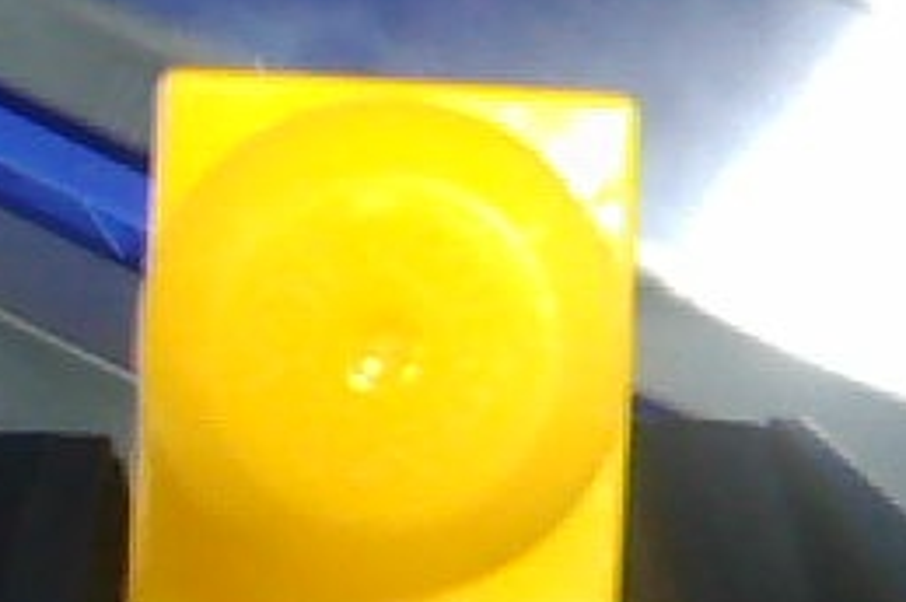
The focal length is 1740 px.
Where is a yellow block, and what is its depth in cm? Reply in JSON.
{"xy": [386, 505], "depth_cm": 9.2}
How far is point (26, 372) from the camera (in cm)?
104.8
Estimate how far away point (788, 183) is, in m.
0.182
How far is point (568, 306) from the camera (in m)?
0.094
